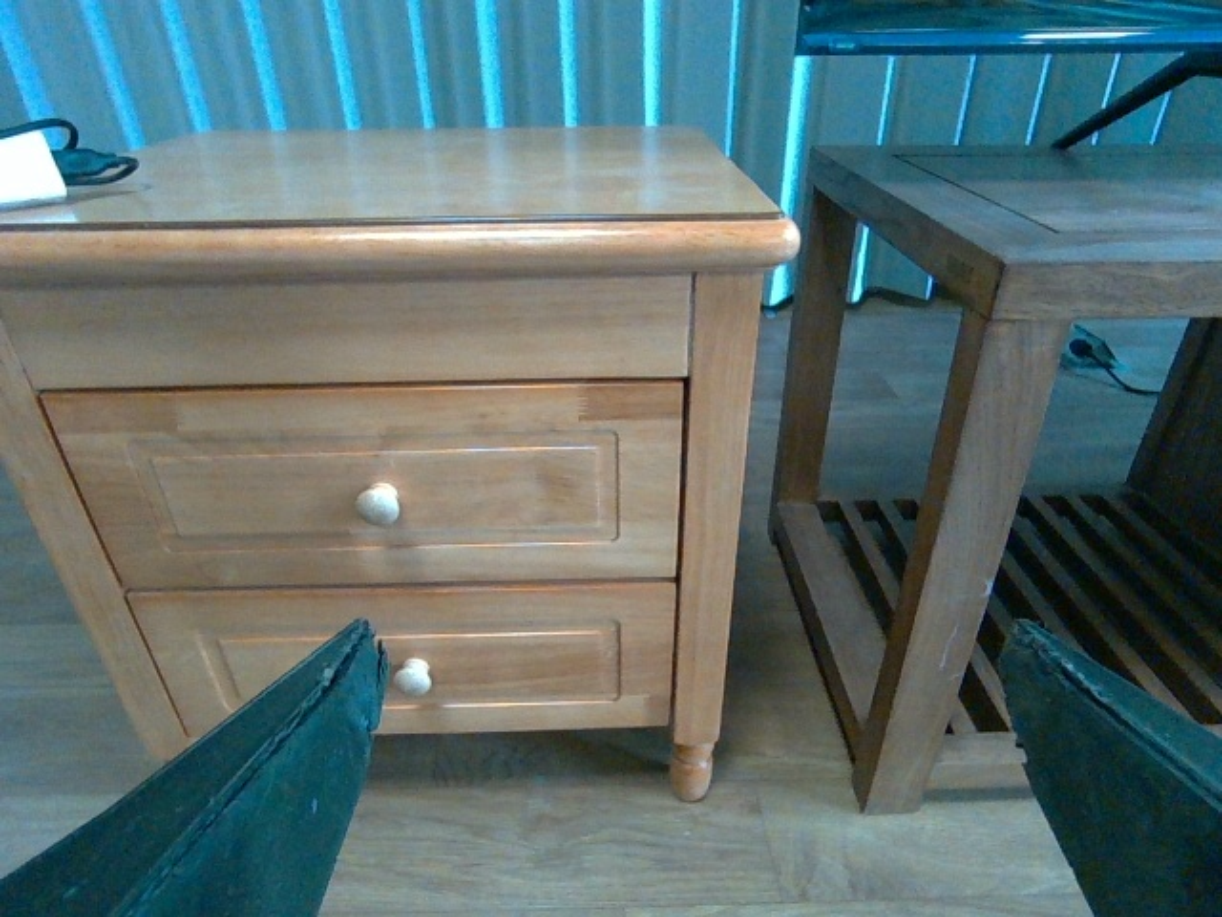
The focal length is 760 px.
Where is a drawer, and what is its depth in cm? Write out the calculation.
Pixel: (510, 482)
Endpoints: (80, 491), (678, 479)
Span in pixels = √((678 - 80)² + (491 - 479)²) = 598 px
True span ≈ 36.2 cm
Distance from the camera = focal length × true span / span in pixels = 760 × 36.2 / 598 = 46.0 cm
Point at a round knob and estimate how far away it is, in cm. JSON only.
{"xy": [379, 501], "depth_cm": 45.3}
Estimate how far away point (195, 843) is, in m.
0.06
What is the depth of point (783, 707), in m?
0.74
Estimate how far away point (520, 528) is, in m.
0.49
